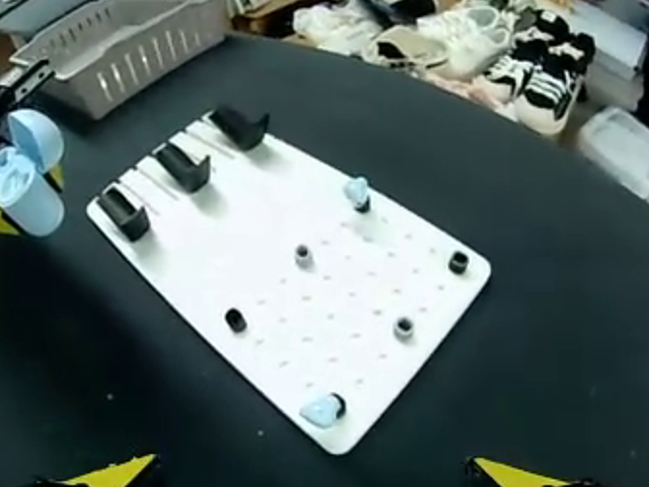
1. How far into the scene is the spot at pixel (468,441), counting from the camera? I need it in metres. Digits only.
0.197
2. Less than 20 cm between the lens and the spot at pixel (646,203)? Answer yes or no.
No.
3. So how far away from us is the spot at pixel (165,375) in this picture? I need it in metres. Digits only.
0.233
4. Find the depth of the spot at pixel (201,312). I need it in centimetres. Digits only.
25.1
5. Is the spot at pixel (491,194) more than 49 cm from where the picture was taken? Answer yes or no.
No.
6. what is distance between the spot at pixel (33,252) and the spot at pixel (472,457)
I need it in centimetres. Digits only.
39.1
